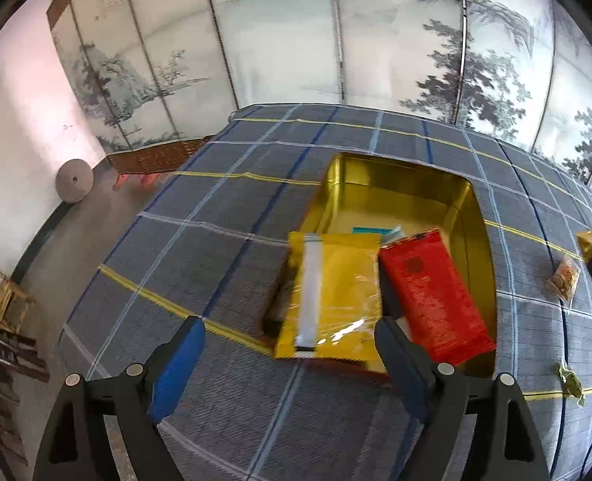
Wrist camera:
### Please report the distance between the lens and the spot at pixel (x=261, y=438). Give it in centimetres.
13.9

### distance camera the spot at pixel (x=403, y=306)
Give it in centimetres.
15.8

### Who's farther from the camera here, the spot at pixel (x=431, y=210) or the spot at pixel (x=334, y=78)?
spot at pixel (x=334, y=78)

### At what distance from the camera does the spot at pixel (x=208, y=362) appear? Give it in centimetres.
18.4

